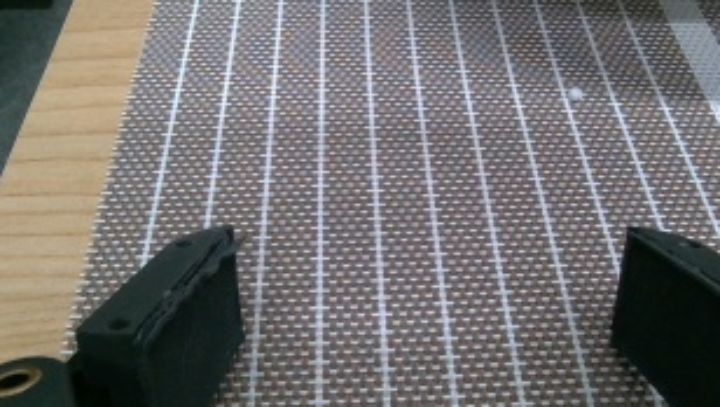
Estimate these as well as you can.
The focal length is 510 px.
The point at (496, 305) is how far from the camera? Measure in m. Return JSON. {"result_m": 0.103}
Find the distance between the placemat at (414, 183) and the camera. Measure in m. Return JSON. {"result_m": 0.120}
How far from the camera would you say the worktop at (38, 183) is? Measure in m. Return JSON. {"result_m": 0.125}
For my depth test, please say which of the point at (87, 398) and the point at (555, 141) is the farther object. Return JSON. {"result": "point at (555, 141)"}
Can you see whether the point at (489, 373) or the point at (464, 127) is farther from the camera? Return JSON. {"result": "point at (464, 127)"}
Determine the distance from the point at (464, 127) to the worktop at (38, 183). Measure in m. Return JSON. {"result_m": 0.105}
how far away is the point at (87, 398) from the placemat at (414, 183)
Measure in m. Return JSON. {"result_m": 0.079}
